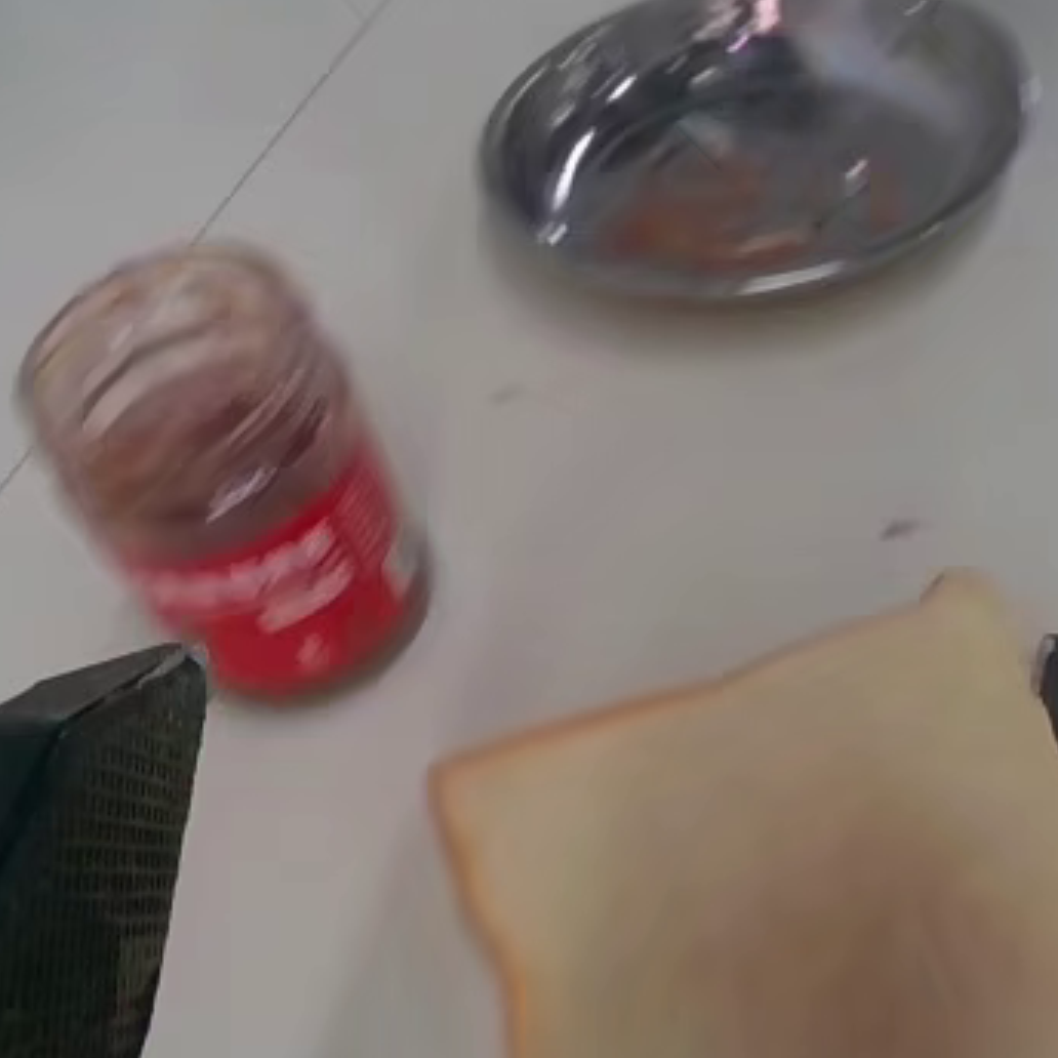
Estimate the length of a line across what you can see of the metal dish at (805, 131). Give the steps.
Real span ~ 13.4 cm
Endpoints: (485, 167), (1029, 106)
Apparent span = sqrt((1029 - 485)**2 + (167 - 106)**2) = 547 px
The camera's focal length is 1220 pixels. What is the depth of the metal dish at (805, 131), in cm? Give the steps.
Distance from the camera = focal length * real span / apparent span = 1220 * 13.4 / 547 = 29.9 cm
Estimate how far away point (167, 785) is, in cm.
9.4
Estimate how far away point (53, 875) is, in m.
0.071
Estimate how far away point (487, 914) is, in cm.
20.4
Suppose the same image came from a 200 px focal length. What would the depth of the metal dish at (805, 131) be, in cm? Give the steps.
Distance from the camera = focal length * real span / apparent span = 200 * 13.4 / 547 = 4.9 cm
